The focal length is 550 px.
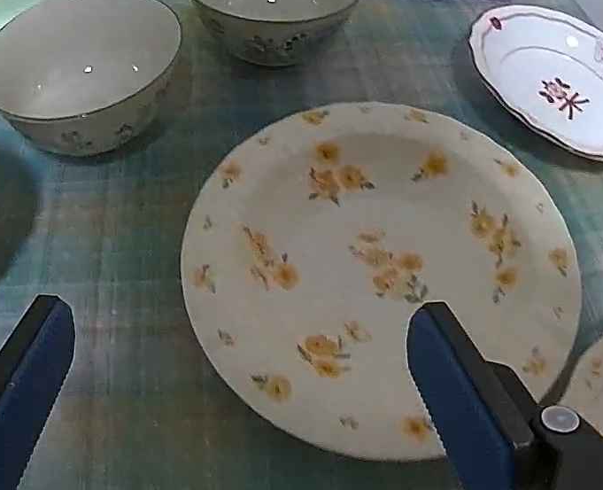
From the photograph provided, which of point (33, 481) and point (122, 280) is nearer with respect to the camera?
point (33, 481)

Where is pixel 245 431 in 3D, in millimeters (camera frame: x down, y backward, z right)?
(89, -247, -24)

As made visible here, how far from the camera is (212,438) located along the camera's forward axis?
24.3 centimetres

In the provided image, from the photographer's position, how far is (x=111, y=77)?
12.91 inches

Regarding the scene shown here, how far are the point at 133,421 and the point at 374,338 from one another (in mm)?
124

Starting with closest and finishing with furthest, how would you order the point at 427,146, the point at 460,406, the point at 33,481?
the point at 460,406 → the point at 33,481 → the point at 427,146

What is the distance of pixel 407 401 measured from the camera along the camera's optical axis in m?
0.231

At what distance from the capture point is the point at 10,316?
0.864 ft

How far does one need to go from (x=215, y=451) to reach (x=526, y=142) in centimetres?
28.7

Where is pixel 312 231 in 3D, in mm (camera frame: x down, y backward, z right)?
(-7, -300, 6)

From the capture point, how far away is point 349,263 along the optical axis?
0.293 metres

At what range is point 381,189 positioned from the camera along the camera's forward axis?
317mm

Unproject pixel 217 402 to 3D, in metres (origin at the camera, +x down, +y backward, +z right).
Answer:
(0.077, -0.253, -0.039)

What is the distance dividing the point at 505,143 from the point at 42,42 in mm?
322

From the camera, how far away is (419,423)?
0.724 feet

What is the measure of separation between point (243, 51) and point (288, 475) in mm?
258

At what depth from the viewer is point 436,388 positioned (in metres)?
0.104

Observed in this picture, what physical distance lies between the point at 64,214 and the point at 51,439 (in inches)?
5.33

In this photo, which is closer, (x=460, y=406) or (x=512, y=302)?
(x=460, y=406)

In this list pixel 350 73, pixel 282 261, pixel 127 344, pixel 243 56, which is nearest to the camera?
pixel 127 344

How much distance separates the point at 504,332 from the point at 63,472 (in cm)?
22.1

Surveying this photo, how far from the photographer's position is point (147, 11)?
1.024 feet

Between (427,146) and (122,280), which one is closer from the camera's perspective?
(122,280)
